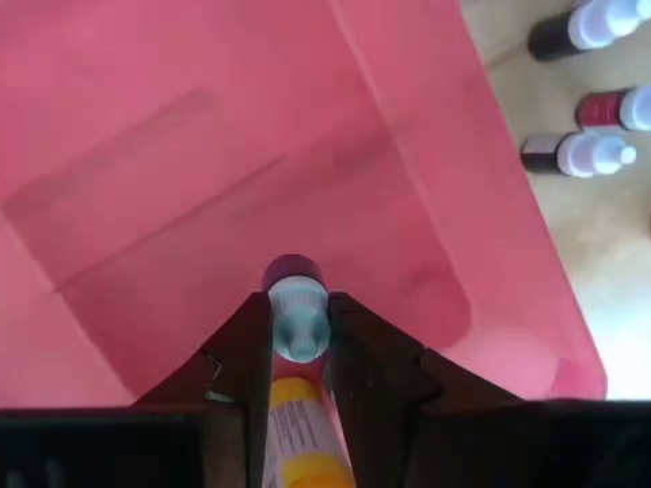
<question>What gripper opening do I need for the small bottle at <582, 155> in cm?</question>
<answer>roughly 2cm</answer>
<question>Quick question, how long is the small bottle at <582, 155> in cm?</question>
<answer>Roughly 5cm at its longest.</answer>
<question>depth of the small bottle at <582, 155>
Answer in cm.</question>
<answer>Estimated at 17cm.</answer>
